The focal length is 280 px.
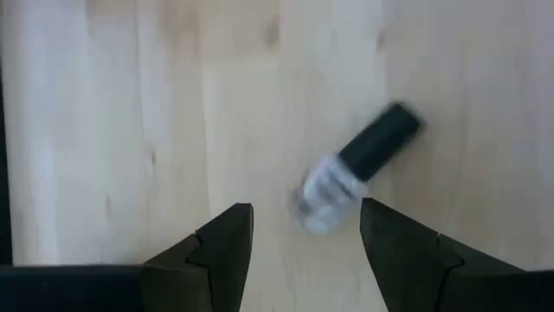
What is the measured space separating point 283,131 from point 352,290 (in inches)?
3.07

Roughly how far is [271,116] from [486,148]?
8.9 centimetres

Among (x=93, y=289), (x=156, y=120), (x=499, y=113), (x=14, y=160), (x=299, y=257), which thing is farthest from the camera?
(x=14, y=160)

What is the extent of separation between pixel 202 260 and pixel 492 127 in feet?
0.35

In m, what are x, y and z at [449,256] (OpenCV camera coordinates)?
(0.039, 0.022, 0.063)

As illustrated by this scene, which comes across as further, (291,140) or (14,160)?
(14,160)

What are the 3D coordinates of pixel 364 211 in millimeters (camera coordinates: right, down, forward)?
(31, 19, 100)

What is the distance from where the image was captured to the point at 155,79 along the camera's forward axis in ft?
0.55

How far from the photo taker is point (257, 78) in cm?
13.9

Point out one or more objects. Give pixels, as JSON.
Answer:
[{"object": "clear nail polish bottle", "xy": [351, 170]}]

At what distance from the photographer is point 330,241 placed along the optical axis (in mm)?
126

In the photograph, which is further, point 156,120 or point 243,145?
point 156,120

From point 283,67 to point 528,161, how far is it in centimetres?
10.3

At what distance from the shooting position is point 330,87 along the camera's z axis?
4.91 inches

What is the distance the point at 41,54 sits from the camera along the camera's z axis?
21.2 cm

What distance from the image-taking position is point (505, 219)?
10.0 centimetres

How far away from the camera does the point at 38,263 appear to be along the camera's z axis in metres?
0.22

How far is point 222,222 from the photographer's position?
0.269ft
